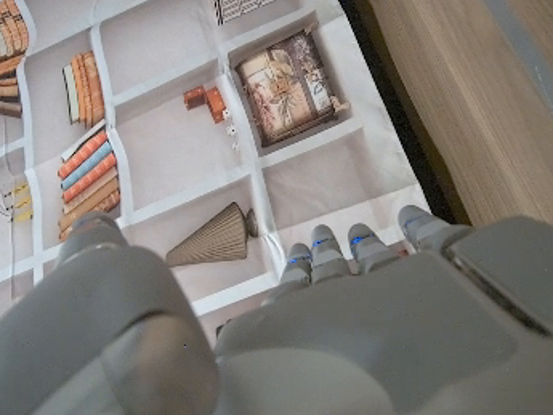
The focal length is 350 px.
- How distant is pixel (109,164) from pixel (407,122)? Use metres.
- Roughly 0.463 metres.
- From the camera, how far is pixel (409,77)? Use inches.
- Looks like 18.3 inches.
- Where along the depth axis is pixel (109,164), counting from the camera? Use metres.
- Roughly 0.556 metres.
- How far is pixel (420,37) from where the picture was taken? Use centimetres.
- Approximately 39.2 centimetres.
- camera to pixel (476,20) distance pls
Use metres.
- 0.284 metres from the camera.
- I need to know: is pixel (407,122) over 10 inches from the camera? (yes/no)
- Yes
